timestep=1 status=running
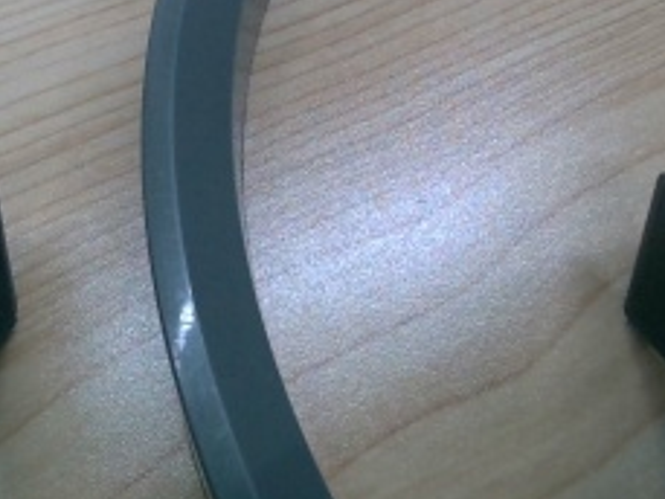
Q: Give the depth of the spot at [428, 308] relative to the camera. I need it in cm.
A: ~9.8 centimetres
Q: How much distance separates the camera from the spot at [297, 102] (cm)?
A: ~10.8 centimetres
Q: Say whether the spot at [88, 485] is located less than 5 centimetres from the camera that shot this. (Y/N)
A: N
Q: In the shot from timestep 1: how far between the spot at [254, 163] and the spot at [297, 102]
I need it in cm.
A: ~1.4 centimetres
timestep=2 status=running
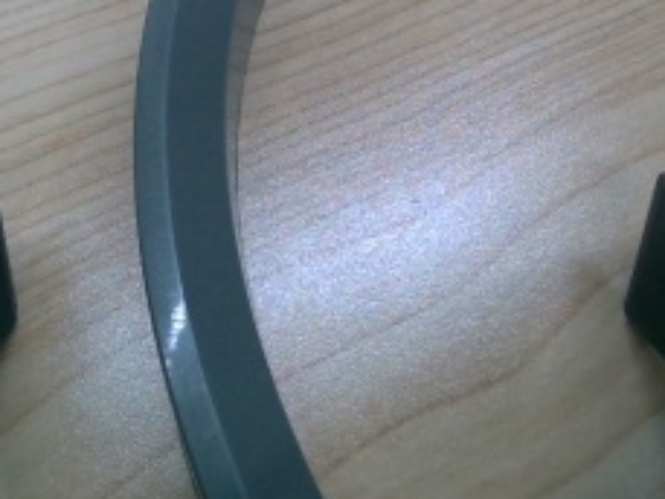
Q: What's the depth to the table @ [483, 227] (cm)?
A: ~10.3 centimetres
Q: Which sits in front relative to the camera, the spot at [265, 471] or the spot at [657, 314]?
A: The spot at [265, 471]
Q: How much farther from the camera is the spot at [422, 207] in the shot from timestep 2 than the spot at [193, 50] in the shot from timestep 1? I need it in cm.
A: 2.0 centimetres
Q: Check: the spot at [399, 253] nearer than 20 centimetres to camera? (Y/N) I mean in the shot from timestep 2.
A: Y
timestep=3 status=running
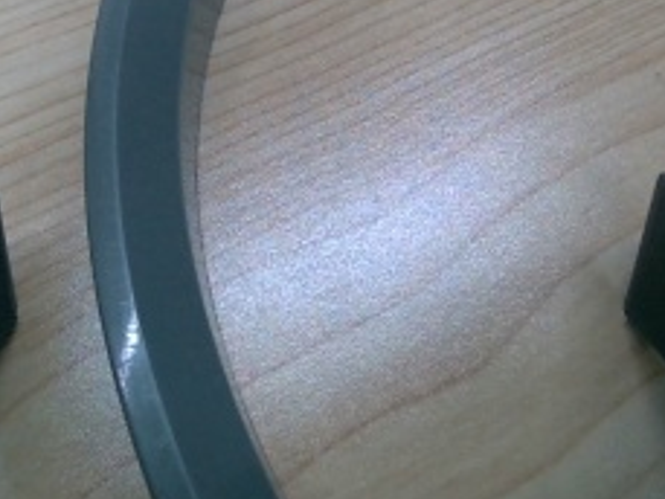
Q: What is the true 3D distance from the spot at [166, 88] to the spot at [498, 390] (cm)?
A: ~6.4 centimetres
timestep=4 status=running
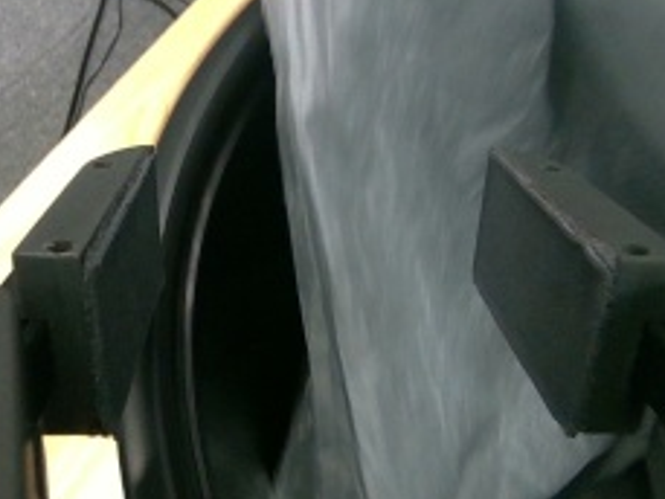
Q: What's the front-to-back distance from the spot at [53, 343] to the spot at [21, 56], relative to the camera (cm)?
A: ~121.7 centimetres
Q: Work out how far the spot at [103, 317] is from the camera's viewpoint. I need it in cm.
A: ~7.6 centimetres
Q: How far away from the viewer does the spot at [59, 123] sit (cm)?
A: ~121.6 centimetres
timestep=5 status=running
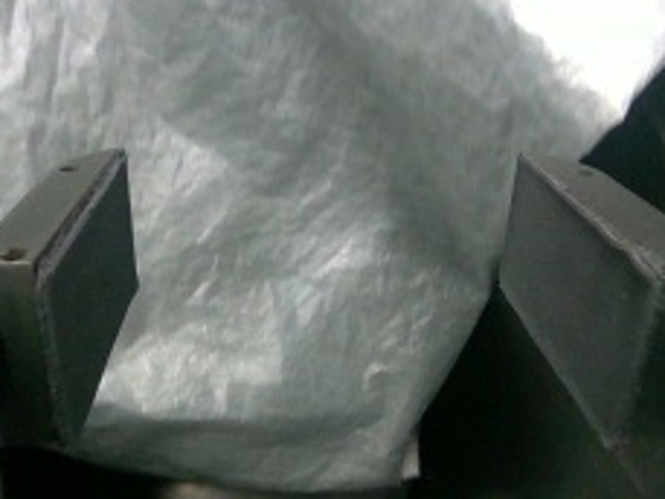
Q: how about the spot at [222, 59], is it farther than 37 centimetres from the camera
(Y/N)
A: N
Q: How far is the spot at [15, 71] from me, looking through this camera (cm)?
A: ~17.6 centimetres
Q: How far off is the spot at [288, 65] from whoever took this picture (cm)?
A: ~19.9 centimetres
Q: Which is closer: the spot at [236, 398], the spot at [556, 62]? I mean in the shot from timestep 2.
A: The spot at [236, 398]
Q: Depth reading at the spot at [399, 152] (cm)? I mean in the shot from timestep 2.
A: ~10.6 centimetres
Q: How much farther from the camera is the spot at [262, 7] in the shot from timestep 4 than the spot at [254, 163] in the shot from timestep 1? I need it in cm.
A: 4.2 centimetres
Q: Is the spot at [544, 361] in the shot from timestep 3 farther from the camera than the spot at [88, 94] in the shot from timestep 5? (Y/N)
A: N
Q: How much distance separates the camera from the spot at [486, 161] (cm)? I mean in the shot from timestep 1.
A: ~10.7 centimetres
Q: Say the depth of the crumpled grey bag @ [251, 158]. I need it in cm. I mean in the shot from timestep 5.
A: ~21.3 centimetres
